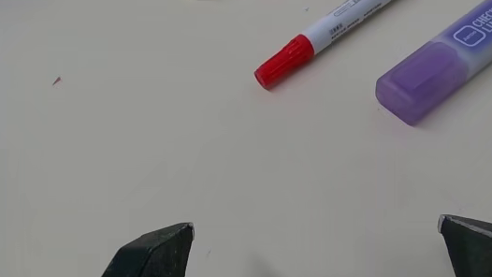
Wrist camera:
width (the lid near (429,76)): 2.4 cm
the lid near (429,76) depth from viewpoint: 15.3 cm
